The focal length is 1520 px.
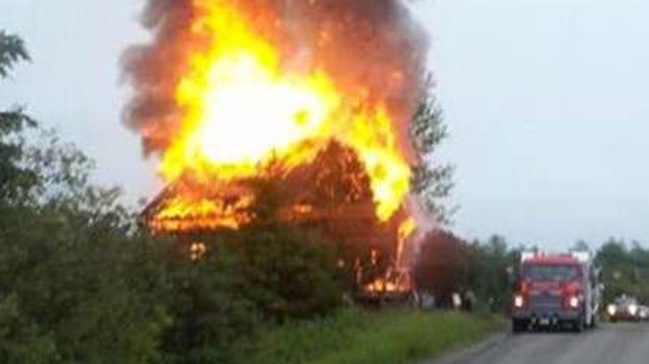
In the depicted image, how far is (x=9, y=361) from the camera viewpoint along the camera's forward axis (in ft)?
45.8

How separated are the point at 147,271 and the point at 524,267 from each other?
119ft

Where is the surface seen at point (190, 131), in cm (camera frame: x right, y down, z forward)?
(-330, -124, 3756)

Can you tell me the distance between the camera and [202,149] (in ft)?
123

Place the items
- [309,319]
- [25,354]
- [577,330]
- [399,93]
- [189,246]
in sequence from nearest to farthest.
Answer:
1. [25,354]
2. [189,246]
3. [309,319]
4. [399,93]
5. [577,330]

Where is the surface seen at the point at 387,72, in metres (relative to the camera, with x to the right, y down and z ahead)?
(1.68, -2.89, 40.17)

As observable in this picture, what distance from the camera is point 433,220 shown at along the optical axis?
197 feet

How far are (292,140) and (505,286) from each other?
39529 mm

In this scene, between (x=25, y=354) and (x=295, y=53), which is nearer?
(x=25, y=354)

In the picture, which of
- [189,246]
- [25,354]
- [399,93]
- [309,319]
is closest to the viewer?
[25,354]

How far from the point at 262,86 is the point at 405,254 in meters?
13.4

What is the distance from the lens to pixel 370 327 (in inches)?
1412

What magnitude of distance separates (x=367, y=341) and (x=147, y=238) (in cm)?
1452

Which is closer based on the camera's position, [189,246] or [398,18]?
[189,246]

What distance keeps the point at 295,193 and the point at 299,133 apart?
3.29 metres

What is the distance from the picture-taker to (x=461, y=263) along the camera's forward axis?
2561 inches

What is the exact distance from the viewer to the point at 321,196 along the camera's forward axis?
134ft

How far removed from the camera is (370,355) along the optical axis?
29.9m

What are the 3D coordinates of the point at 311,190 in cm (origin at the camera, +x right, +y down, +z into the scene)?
(-35, 23, 3985)

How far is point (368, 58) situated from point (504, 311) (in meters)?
32.9

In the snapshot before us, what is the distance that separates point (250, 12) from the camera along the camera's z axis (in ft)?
124

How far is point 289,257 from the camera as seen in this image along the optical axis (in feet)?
110

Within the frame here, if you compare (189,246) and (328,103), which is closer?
(189,246)
